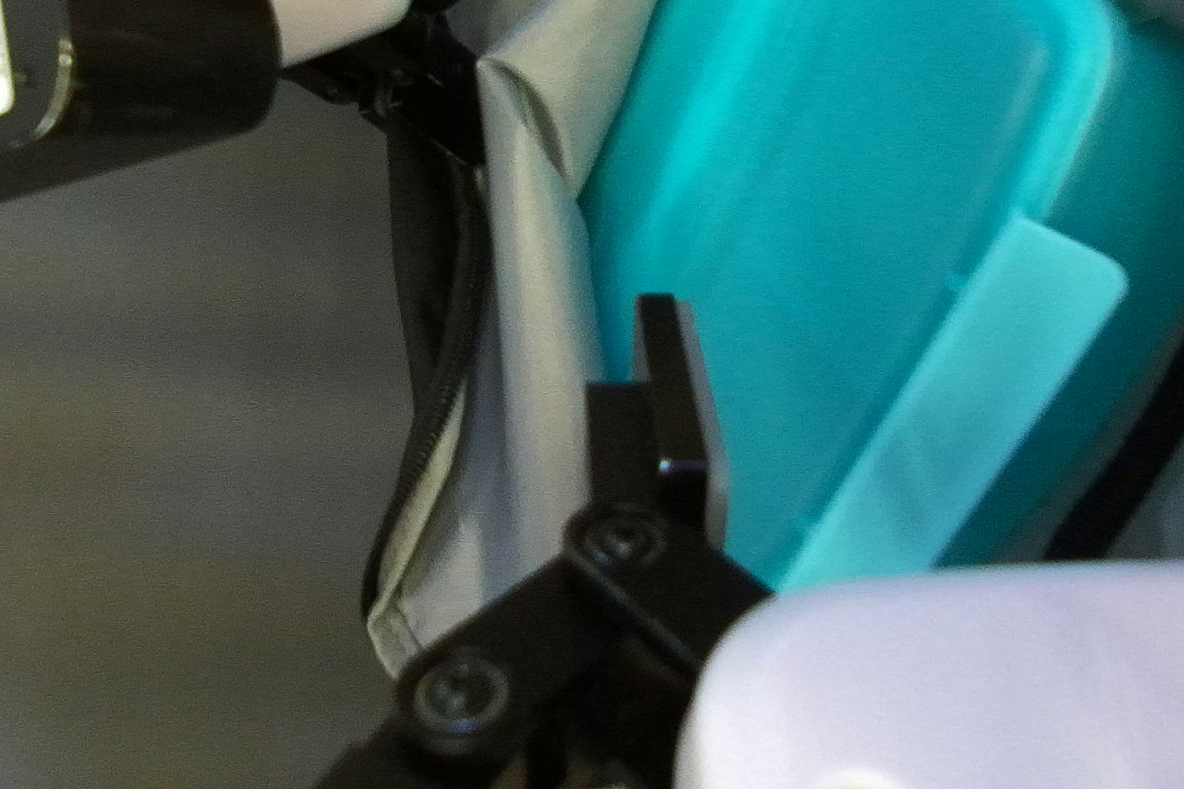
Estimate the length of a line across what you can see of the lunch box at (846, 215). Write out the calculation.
Physical size ≈ 15.3 cm
Edges: (620, 112), (1163, 359)
Size in pixels = √((1163 − 620)² + (359 − 112)²) = 597 px
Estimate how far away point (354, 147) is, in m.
0.75
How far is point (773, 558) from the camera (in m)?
0.25
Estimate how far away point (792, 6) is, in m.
0.27
